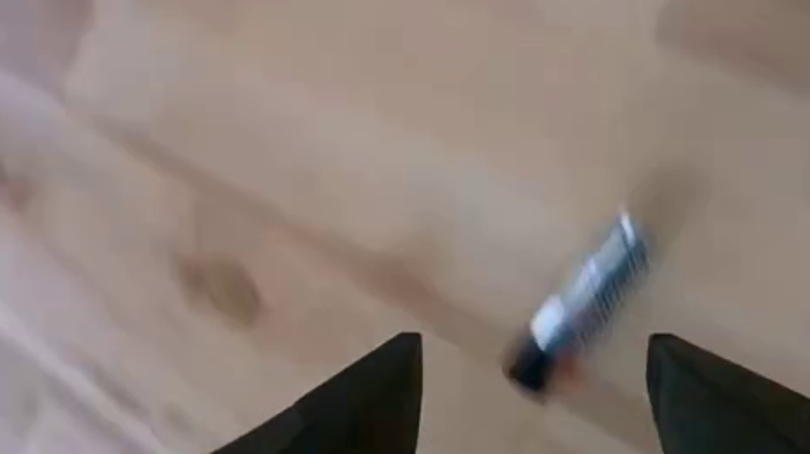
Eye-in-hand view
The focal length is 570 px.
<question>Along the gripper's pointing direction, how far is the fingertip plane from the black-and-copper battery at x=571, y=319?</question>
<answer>Estimated 36 millimeters.</answer>
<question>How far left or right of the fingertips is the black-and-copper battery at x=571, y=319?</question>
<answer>That's 10 millimeters right.</answer>
